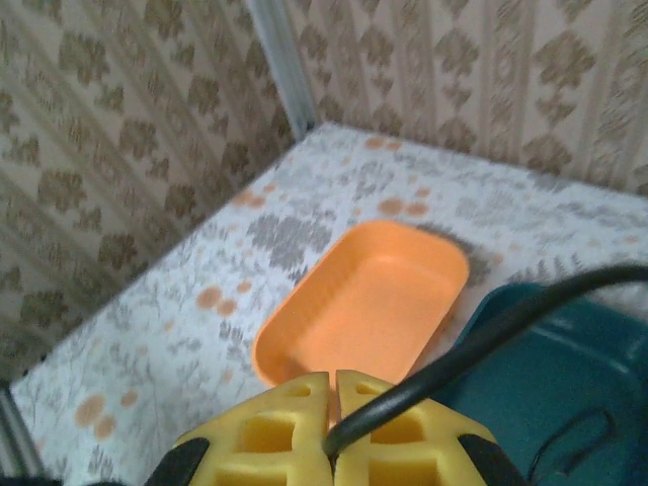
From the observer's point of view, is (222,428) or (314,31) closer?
(222,428)

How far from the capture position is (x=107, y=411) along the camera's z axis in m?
0.490

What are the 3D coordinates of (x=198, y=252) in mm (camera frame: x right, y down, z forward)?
(-211, 16, 651)

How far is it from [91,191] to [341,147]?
43.3cm

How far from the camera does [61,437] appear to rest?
18.93 inches

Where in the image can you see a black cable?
[506, 324]

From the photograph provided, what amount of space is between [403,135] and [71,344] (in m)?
0.647

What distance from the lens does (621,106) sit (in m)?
0.464

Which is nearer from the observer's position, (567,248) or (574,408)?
(574,408)

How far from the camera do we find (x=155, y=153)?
0.673 meters

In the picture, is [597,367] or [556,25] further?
[556,25]

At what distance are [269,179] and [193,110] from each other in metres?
0.179

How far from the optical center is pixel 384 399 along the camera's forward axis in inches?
2.24

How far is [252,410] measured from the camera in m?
0.072

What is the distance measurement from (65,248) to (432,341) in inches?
22.60

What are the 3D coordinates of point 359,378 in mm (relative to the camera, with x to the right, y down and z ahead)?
(7, 29, 86)

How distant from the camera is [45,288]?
61.7 cm

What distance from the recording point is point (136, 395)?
49.5cm
